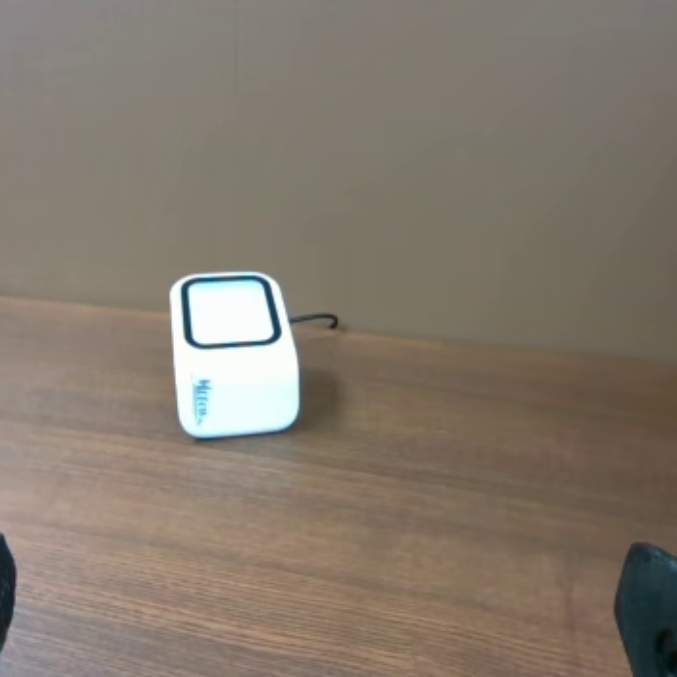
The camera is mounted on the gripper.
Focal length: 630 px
The horizontal offset in the image from the tool tip to the white barcode scanner at 234,348 is 0.063 meters left.
In camera coordinates, the white barcode scanner at 234,348 has a depth of 0.465 meters.
